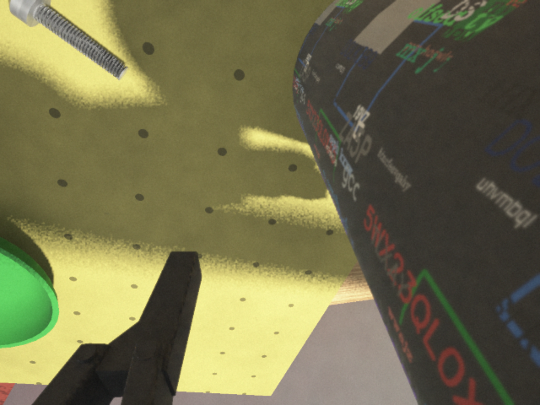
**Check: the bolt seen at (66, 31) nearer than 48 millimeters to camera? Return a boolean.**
False

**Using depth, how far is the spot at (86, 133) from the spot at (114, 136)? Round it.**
1 centimeter

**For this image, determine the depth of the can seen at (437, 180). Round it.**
3 centimeters

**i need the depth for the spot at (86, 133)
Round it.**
12 centimeters

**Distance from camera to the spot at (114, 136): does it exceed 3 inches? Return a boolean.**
True

